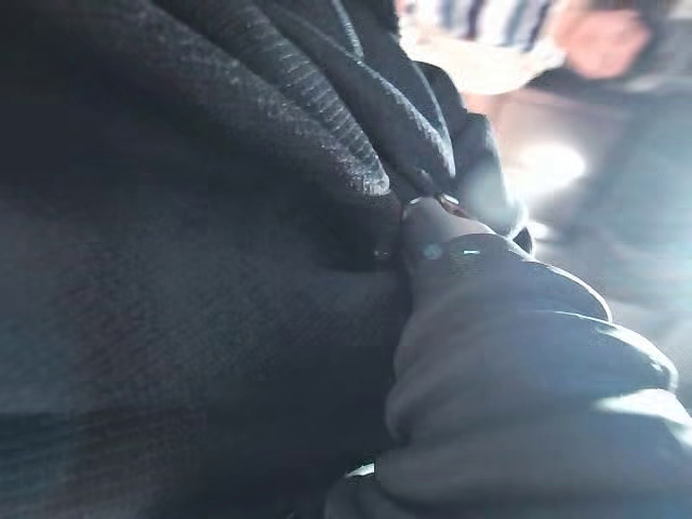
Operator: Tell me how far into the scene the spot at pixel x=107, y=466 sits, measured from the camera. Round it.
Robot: 7cm
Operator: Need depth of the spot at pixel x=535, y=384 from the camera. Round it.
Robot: 7cm
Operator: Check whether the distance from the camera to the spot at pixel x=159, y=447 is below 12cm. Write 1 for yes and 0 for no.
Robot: 1
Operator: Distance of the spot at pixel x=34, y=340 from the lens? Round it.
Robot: 7cm
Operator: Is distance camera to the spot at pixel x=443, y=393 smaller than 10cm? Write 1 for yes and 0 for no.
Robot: 1
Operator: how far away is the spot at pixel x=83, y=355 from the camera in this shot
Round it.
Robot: 7cm
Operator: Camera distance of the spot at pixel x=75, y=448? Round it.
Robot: 7cm
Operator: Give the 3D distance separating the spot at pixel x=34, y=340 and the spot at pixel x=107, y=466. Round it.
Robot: 3cm
